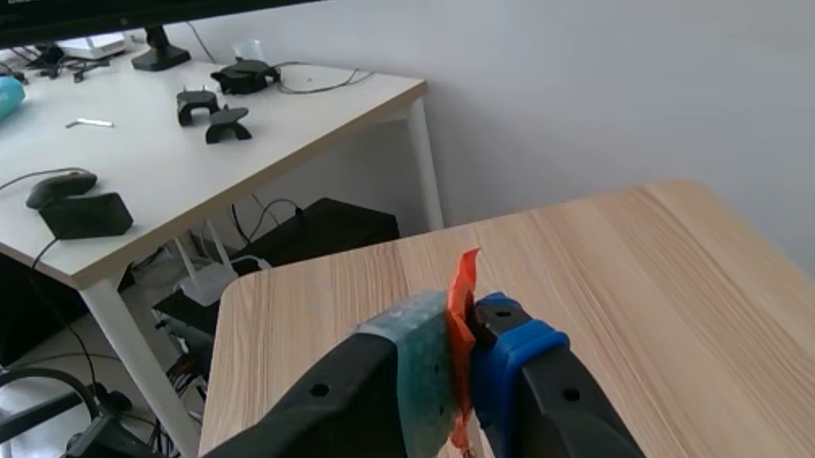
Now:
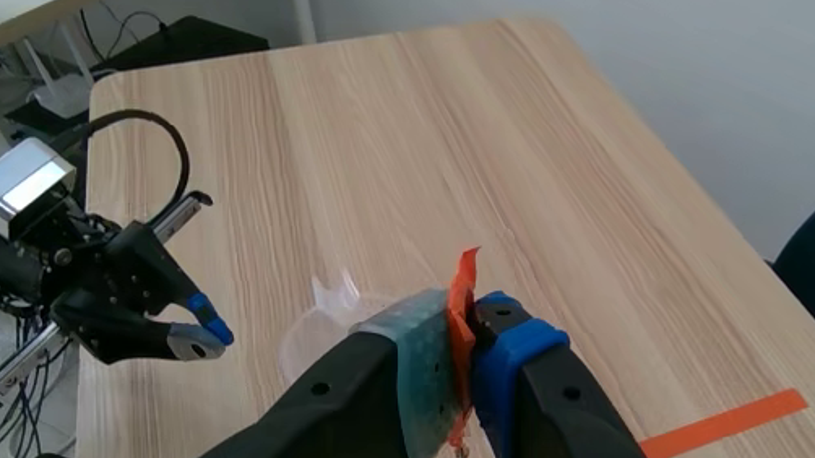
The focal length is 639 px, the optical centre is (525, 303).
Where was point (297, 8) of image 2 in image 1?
[424, 185]
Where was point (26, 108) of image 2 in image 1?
[172, 298]
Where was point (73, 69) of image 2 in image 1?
[216, 258]
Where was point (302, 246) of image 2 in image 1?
out of view
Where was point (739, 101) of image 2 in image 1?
out of view
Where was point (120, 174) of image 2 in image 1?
[240, 386]
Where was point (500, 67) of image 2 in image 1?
[648, 239]
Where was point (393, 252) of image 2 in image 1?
out of view
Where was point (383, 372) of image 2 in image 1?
on the gripper
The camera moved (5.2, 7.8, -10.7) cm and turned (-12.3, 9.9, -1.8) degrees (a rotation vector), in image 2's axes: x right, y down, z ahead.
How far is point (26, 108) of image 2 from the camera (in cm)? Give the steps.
Same point in image 1: (172, 298)
Lens distortion: too large to triangulate
Depth ~ 112.1 cm
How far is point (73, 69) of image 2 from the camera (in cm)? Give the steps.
Same point in image 1: (216, 258)
Lens distortion: too large to triangulate
Depth ~ 139.4 cm
